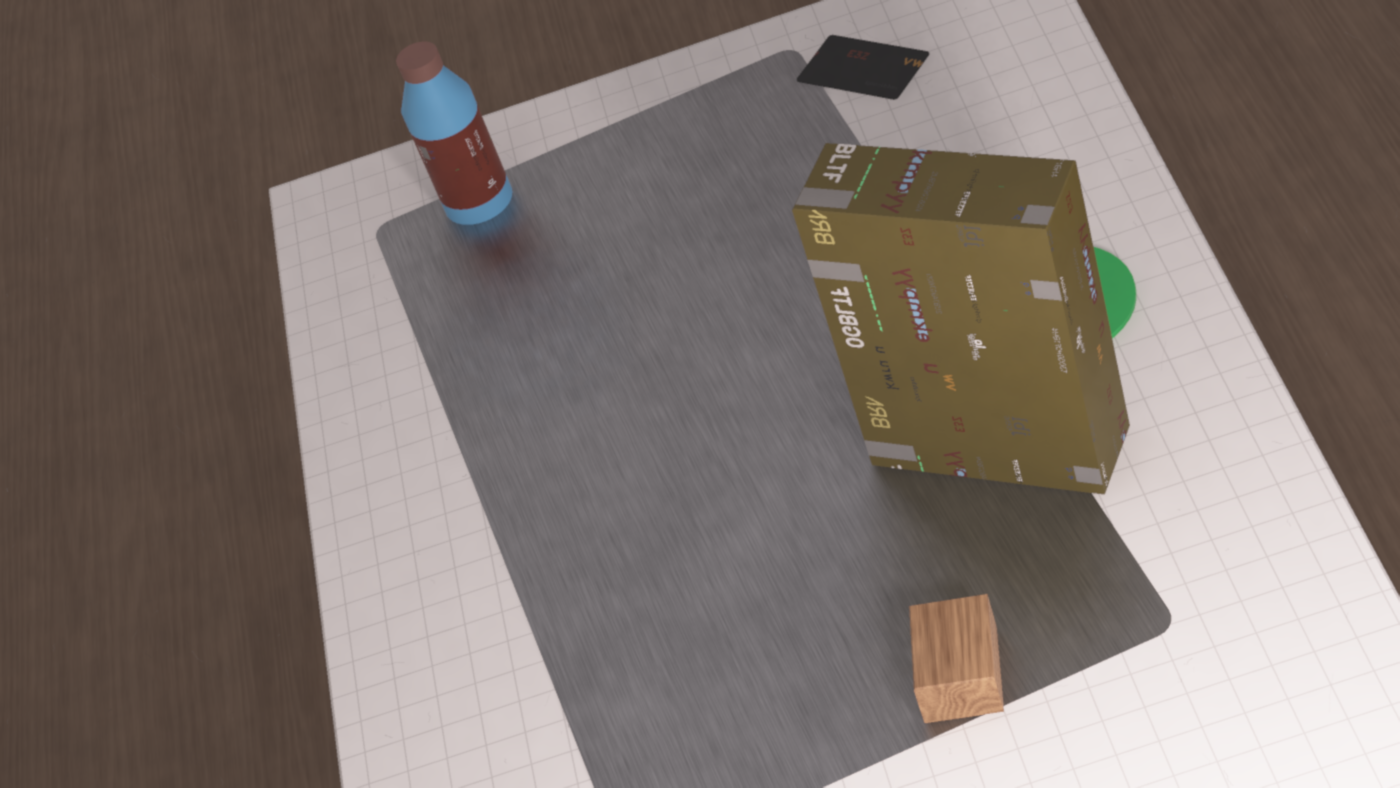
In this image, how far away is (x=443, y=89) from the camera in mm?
1792

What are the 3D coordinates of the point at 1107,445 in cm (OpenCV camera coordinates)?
(24.3, 3.1, 152.9)

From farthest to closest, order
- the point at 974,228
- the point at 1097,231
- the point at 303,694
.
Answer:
the point at 303,694 > the point at 1097,231 > the point at 974,228

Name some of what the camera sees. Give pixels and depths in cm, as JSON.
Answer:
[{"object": "bottle", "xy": [451, 137], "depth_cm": 180.7}, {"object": "box", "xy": [967, 313], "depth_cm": 145.8}]

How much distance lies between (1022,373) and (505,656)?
1.189 ft

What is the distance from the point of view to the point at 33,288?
2997 mm

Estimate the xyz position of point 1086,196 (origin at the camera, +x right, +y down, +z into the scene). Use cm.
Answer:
(25.9, -13.2, 171.9)

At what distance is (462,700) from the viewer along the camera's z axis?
61.24 inches

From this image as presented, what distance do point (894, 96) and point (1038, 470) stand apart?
0.400m

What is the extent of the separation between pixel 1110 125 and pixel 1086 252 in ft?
1.093

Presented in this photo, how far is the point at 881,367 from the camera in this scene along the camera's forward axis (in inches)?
59.99

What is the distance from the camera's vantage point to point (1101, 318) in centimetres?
149.1

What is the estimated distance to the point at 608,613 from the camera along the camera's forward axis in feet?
5.160

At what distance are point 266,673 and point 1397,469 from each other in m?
1.080

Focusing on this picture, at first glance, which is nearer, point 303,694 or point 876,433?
point 876,433

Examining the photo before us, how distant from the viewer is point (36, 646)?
2.589 m

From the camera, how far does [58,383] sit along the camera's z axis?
2866 mm

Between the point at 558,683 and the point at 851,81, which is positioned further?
the point at 851,81
